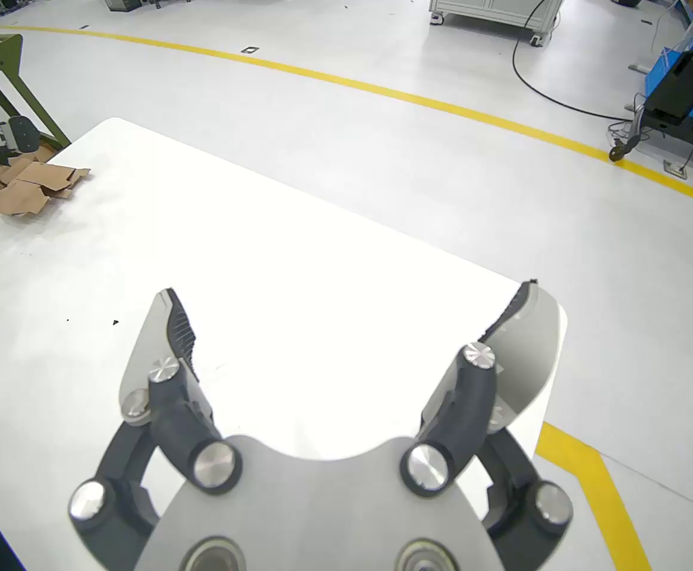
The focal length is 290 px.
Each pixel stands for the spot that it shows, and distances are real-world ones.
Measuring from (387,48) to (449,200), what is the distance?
5.034 ft

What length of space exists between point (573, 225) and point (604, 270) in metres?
0.232

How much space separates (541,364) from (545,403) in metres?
0.318

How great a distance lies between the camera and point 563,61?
1.941 meters

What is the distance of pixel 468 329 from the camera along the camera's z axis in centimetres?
36.1

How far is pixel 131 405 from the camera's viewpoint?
7.7cm

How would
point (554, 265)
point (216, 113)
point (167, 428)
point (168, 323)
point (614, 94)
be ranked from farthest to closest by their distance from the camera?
point (614, 94)
point (216, 113)
point (554, 265)
point (168, 323)
point (167, 428)

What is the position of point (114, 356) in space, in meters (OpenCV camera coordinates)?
(-0.309, 0.095, 0.356)

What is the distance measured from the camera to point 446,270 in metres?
0.401

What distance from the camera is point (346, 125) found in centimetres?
149.8

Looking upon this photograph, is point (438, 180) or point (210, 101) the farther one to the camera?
point (210, 101)

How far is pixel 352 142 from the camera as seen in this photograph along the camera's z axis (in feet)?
4.694

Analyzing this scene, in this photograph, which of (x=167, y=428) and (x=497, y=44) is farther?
(x=497, y=44)

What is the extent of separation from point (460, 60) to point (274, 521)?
8.549 ft

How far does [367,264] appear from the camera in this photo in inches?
16.09

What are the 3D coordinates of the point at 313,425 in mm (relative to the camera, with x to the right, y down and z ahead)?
(-38, 156, 318)

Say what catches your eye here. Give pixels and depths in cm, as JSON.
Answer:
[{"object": "carton", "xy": [30, 186], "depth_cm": 46.7}]

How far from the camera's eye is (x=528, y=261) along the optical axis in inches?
43.83
